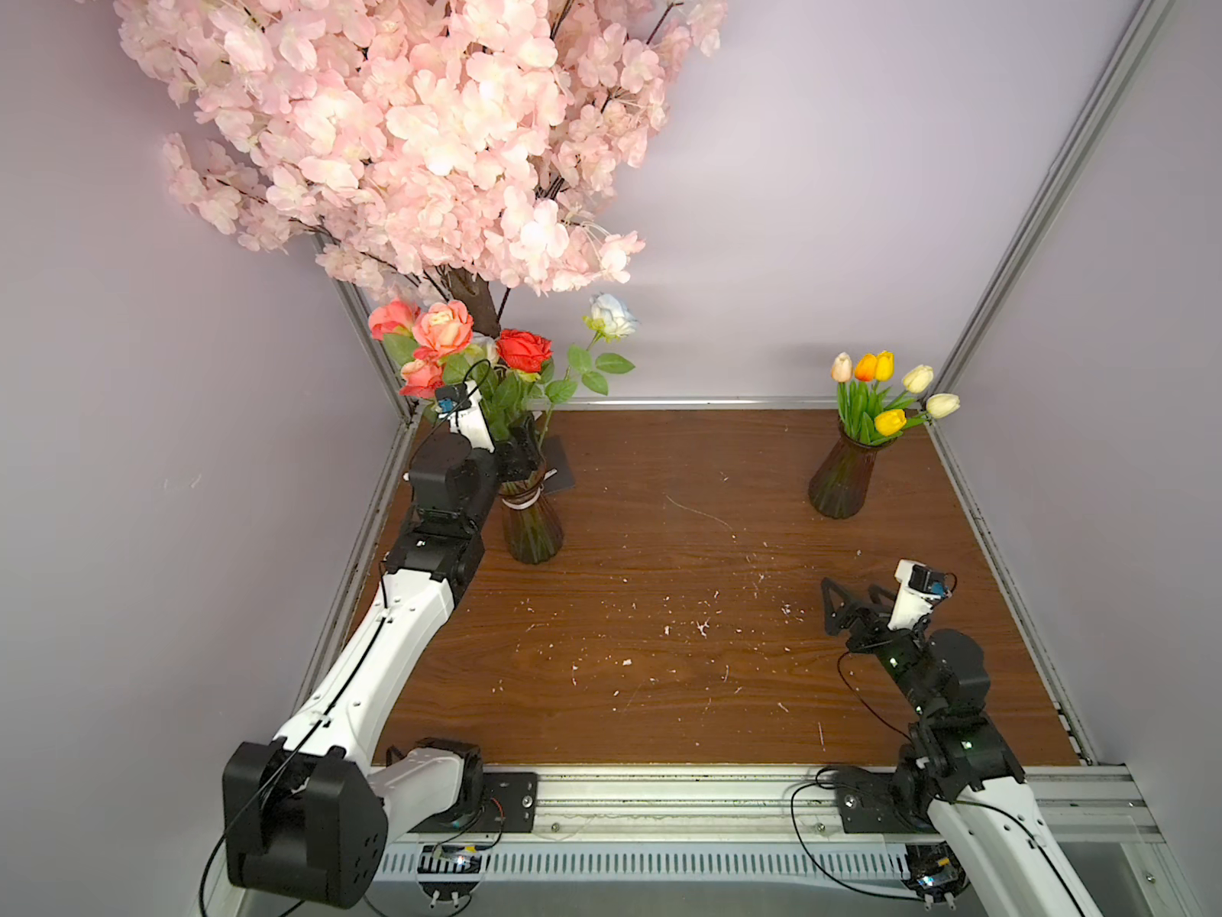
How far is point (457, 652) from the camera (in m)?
0.887
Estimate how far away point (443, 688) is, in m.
0.876
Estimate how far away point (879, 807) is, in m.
0.738
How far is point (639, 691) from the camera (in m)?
0.845
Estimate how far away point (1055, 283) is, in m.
0.903
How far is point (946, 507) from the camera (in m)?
1.067
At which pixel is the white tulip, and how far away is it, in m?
(940, 403), 0.831 m
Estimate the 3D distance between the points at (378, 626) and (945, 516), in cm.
100.1
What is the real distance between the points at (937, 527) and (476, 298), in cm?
91.1
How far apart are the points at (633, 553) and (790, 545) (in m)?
0.285
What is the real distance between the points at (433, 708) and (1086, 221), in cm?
127.7
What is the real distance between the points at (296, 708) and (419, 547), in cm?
54.1
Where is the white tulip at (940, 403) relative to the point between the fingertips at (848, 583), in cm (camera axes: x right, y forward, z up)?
14.4, 1.4, 26.6
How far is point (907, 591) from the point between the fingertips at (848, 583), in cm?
11.0
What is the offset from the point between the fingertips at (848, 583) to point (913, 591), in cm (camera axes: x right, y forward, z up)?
4.2, -10.9, 1.5
